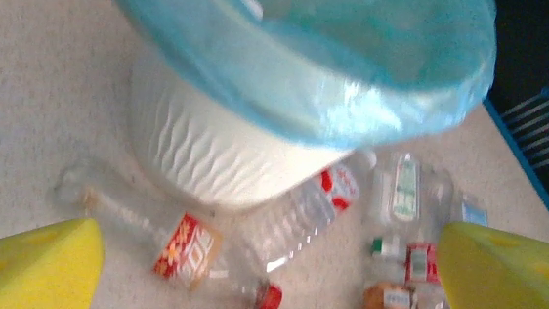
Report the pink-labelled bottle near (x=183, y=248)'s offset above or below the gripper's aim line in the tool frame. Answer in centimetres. It's 20.3 centimetres down in the gripper's frame.
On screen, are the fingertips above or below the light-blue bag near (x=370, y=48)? The fingertips appear below the light-blue bag near (x=370, y=48) in the photo.
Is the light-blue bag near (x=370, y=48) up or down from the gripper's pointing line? Go down.
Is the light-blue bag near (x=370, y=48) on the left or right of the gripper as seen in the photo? right
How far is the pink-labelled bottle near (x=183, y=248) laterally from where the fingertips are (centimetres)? Close to 7.7 centimetres to the left.
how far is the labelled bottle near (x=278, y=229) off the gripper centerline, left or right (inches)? Just about 0.5 inches to the right.
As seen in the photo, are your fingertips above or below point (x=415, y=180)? In the photo, the fingertips are below point (x=415, y=180).
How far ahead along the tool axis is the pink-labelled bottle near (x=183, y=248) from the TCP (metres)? I'd say 0.177 metres.
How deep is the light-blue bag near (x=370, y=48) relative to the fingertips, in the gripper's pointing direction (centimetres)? Roughly 26.5 centimetres.
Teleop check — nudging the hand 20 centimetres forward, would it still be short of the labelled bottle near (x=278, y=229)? yep
